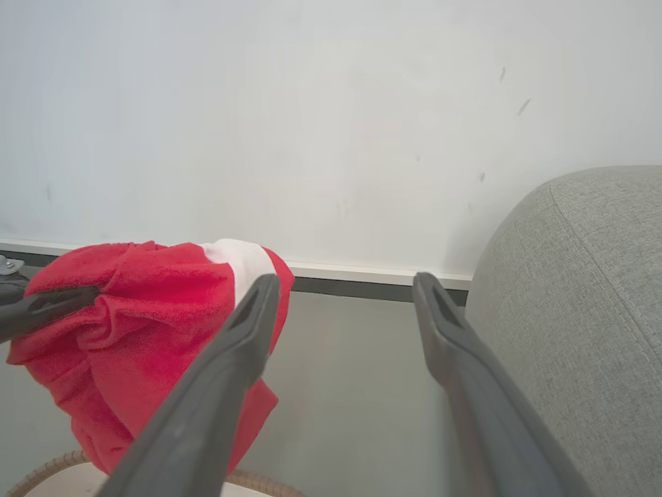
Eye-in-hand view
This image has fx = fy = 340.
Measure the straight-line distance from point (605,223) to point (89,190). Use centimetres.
74.1 centimeters
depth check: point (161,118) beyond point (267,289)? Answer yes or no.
yes
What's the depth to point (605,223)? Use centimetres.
21.7 centimeters
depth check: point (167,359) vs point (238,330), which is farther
point (167,359)
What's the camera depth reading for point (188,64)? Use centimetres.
46.0 centimeters
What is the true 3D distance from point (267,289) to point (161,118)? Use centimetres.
50.9 centimeters
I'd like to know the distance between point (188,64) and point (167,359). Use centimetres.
41.7 centimeters
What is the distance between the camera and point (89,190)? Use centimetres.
61.3 centimeters
